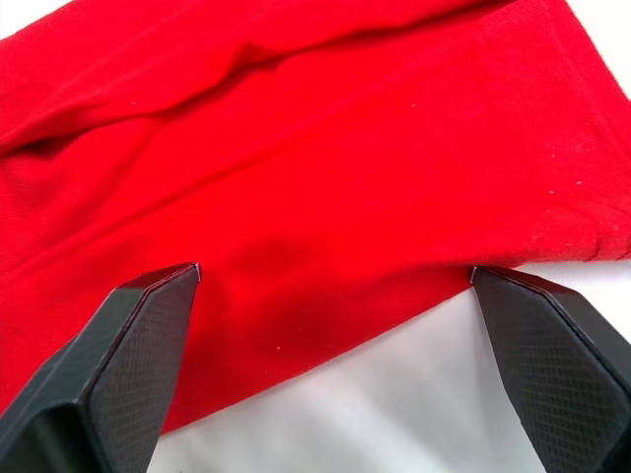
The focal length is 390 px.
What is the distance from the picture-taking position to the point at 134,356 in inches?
2.53

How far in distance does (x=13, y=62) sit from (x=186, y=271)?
12.9 cm

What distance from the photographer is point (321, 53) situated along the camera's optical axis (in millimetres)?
117

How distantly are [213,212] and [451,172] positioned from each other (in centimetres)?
6.9

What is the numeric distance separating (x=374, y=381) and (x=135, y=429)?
5.9cm

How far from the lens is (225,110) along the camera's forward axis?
12.3cm

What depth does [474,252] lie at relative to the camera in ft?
0.305

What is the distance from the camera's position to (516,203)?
95 mm

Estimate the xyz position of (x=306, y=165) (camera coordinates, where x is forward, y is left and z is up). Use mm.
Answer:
(113, 3, 20)

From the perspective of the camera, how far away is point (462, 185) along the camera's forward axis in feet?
0.329

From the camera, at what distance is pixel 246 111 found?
4.75 inches

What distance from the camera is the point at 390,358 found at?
0.101 meters

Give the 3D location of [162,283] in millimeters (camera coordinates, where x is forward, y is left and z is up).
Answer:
(80, 32, -10)

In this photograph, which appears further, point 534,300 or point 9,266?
point 9,266

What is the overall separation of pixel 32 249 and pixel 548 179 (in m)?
0.156

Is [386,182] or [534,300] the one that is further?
[386,182]

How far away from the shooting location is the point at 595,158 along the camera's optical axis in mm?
94

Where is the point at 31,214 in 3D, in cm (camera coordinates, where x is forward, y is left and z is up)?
(12.9, 9.6, 0.7)

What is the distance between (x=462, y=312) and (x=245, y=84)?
0.307ft
